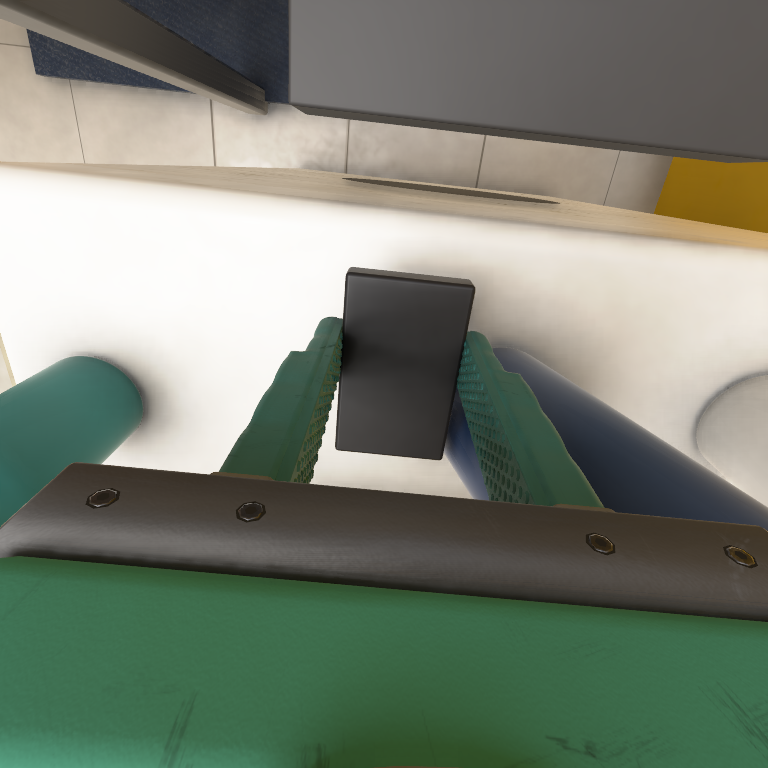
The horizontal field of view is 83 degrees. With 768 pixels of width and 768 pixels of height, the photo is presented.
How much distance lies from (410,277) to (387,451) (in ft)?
0.285

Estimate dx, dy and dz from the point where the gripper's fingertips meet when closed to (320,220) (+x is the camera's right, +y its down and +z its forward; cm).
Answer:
(-4.1, -6.8, 2.0)

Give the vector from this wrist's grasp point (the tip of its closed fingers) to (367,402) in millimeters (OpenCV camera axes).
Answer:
(-16, 26, -2)

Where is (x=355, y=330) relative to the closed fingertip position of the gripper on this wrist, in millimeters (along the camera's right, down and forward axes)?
(-21, -6, -18)

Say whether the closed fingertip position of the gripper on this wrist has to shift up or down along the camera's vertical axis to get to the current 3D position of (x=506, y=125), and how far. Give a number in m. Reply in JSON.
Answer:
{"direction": "up", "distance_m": 0.105}

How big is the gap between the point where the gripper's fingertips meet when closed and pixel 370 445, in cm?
5.1

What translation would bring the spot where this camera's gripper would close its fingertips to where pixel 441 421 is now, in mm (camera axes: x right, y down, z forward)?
(20, 35, 2)

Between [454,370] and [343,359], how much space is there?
0.051m

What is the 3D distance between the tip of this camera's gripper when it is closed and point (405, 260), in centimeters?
5.6

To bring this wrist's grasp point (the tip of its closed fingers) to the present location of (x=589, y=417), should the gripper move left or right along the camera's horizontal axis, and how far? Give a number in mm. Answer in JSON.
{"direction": "right", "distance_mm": 71}

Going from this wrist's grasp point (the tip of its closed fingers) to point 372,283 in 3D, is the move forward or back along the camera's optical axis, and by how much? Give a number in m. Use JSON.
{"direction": "back", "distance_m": 0.027}

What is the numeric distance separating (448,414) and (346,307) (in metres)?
0.070

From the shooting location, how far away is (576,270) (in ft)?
0.767

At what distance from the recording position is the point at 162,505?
0.071m

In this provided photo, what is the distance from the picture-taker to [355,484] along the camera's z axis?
0.302 metres

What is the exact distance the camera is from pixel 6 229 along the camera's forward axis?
23.2cm

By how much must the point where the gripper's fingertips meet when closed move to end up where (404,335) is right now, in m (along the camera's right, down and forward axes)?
(0.001, -0.004, -0.017)

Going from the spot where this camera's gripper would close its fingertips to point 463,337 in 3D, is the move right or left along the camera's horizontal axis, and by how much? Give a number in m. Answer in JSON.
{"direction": "right", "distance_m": 0.027}

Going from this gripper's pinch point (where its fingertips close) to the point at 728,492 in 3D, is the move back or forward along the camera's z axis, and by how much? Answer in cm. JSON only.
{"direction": "back", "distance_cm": 8.2}

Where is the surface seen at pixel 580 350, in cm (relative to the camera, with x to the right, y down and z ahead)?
(11.5, -2.0, 25.4)
